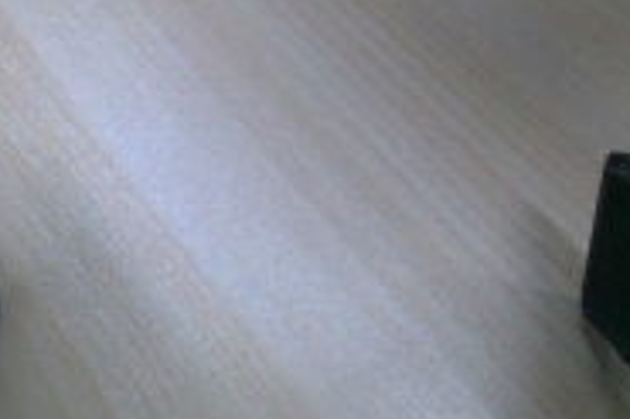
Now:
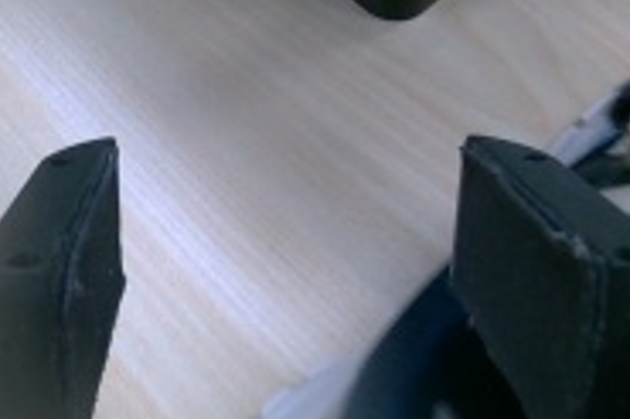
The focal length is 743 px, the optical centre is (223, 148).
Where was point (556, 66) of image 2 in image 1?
out of view
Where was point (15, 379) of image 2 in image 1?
on the gripper
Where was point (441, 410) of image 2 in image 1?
out of view
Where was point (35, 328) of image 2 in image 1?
on the gripper
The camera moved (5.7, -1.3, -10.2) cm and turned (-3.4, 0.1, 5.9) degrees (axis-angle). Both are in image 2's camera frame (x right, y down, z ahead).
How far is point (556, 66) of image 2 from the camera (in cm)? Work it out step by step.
In image 1: out of view, so can't triangulate
Estimated depth ≈ 21.9 cm
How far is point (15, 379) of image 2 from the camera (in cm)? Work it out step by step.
In image 1: it moves with the camera, so can't triangulate
Estimated depth ≈ 7.4 cm
